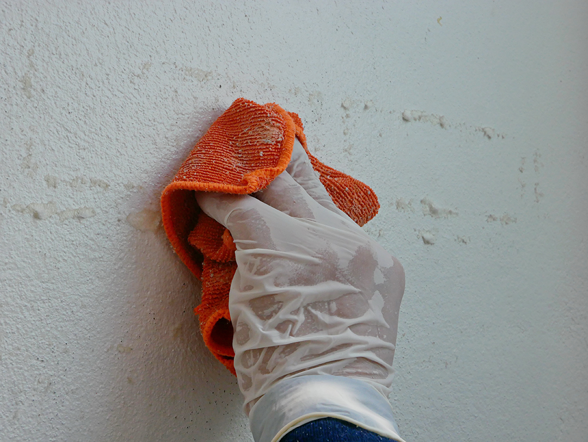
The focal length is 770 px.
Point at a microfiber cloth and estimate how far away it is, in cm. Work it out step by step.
Pixel: (239, 171)
Edges: (203, 338), (283, 110)
Size in pixels = sqrt((283 - 203)^2 + (338 - 110)^2) = 242 px
Physical size ≈ 14.5 cm
Depth = focal length * physical size / size in pixels = 770 * 14.5 / 242 = 46.1 cm
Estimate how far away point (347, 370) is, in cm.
43.0
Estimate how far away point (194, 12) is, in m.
0.497
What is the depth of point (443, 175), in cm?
61.0
